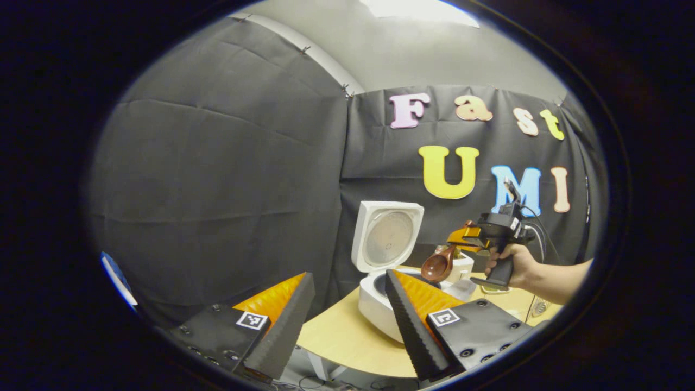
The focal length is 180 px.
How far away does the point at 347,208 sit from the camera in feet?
3.724

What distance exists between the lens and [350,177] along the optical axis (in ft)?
3.781

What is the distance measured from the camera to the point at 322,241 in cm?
101.6

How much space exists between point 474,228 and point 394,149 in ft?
2.771

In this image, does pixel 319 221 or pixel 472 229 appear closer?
pixel 472 229

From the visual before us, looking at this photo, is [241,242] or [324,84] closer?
[241,242]

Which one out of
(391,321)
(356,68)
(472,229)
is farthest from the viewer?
(356,68)

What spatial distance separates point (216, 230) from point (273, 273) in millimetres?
367

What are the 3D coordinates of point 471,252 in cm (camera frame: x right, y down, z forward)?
(68.5, 35.1, 73.2)

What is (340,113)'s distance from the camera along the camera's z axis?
1.178m

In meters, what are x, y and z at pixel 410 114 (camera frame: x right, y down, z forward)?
(0.433, -0.639, 1.011)

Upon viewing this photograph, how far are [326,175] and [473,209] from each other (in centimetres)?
90.6

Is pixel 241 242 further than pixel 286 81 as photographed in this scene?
No

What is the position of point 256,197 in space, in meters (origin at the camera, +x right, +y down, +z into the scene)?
(-0.372, 0.003, 0.635)

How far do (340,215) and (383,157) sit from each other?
517mm

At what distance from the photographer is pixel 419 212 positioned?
0.551m

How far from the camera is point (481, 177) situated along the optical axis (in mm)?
767

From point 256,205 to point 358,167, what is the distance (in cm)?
71.6

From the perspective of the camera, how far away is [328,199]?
1074mm

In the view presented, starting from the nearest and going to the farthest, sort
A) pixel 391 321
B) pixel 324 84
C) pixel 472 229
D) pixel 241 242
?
pixel 472 229, pixel 391 321, pixel 241 242, pixel 324 84

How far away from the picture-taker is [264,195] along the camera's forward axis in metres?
0.673

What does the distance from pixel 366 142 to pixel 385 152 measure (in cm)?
17.3

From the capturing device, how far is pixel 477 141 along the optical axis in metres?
0.783
